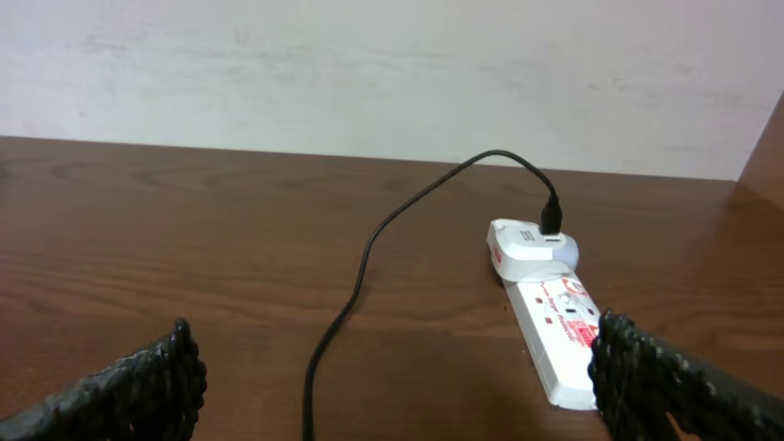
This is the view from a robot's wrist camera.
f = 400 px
Operator: Along the approach axis, how far is the white adapter near (534, 257) ahead of the jaws?
A. 0.215 meters
B. 0.100 meters
C. 0.047 meters
D. 0.460 meters
Robot: A.
Operator: how far sideways is the white adapter near (534, 257) from the tool tip
A. 0.120 meters right
B. 0.120 meters left
Robot: A.
